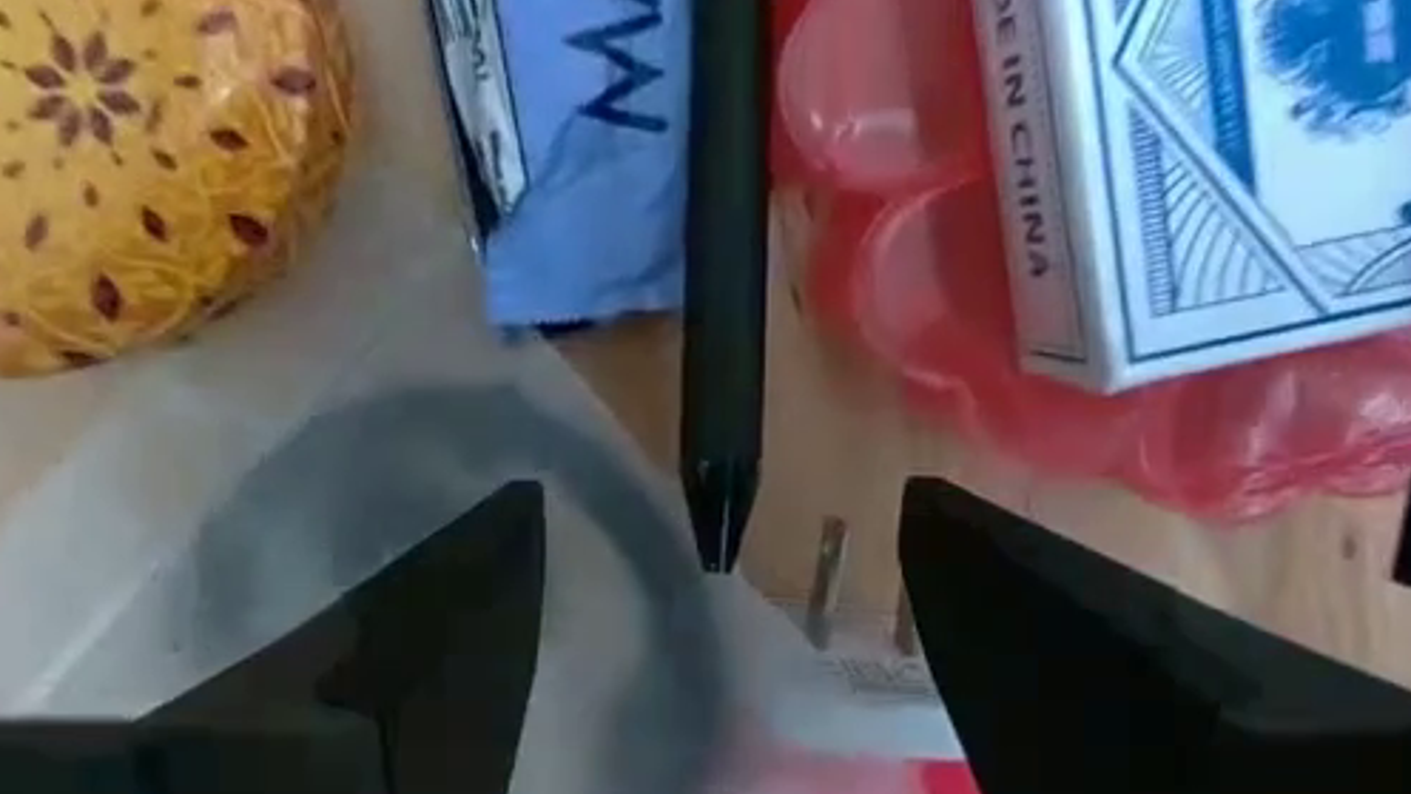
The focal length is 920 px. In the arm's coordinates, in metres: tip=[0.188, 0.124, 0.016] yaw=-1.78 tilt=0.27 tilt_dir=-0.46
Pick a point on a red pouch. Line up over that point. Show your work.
Red pouch: pixel (914, 234)
Where the gripper would land: (715, 497)
Gap right in the picture ≈ 0.024 m
Gap up in the picture ≈ 0.033 m
Picture right, in the arm's axes = (cos(yaw), sin(yaw)) = (cos(-1.78), sin(-1.78)) = (-0.208, -0.978)
Picture up, in the arm's axes = (-sin(yaw), cos(yaw)) = (0.978, -0.208)
Move = gap right · picture right + gap up · picture up = 0.024 · (-0.208, -0.978) + 0.033 · (0.978, -0.208) = (0.027, -0.030) m
Goal = tip + move = (0.188, 0.124) + (0.027, -0.030) = (0.215, 0.094) m
Distance to move = √(0.027² + (-0.030)²) = 0.040 m
Already lined up (within 0.02 m)? 0.040 ≥ 0.02, so no
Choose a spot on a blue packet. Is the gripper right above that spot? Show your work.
Blue packet: pixel (573, 64)
Where the gripper would land: (715, 497)
Gap right in the picture ≈ -0.017 m
Gap up in the picture ≈ 0.054 m
Picture right, in the arm's axes = (cos(yaw), sin(yaw)) = (cos(-1.78), sin(-1.78)) = (-0.208, -0.978)
Picture up, in the arm's axes = (-sin(yaw), cos(yaw)) = (0.978, -0.208)
Move = gap right · picture right + gap up · picture up = -0.017 · (-0.208, -0.978) + 0.054 · (0.978, -0.208) = (0.056, 0.005) m
Goal = tip + move = (0.188, 0.124) + (0.056, 0.005) = (0.244, 0.129) m
Distance to move = √(0.056² + 0.005²) = 0.056 m
Lined up (within 0.02 m)? 0.056 ≥ 0.02, so no
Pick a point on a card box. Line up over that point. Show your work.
Card box: pixel (1227, 64)
Where the gripper would land: (715, 497)
Gap right in the picture ≈ 0.049 m
Gap up in the picture ≈ 0.050 m
Picture right, in the arm's axes = (cos(yaw), sin(yaw)) = (cos(-1.78), sin(-1.78)) = (-0.208, -0.978)
Picture up, in the arm's axes = (-sin(yaw), cos(yaw)) = (0.978, -0.208)
Move = gap right · picture right + gap up · picture up = 0.049 · (-0.208, -0.978) + 0.050 · (0.978, -0.208) = (0.039, -0.058) m
Goal = tip + move = (0.188, 0.124) + (0.039, -0.058) = (0.227, 0.066) m
Distance to move = √(0.039² + (-0.058)²) = 0.070 m
Already lined up (within 0.02 m)? 0.070 ≥ 0.02, so no
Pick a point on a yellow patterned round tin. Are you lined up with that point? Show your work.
Yellow patterned round tin: pixel (4, 92)
Where the gripper would land: (715, 497)
Gap right in the picture ≈ -0.071 m
Gap up in the picture ≈ 0.044 m
Picture right, in the arm's axes = (cos(yaw), sin(yaw)) = (cos(-1.78), sin(-1.78)) = (-0.208, -0.978)
Picture up, in the arm's axes = (-sin(yaw), cos(yaw)) = (0.978, -0.208)
Move = gap right · picture right + gap up · picture up = -0.071 · (-0.208, -0.978) + 0.044 · (0.978, -0.208) = (0.058, 0.060) m
Goal = tip + move = (0.188, 0.124) + (0.058, 0.060) = (0.246, 0.184) m
Distance to move = √(0.058² + 0.060²) = 0.083 m
Lined up (within 0.02 m)? 0.083 ≥ 0.02, so no
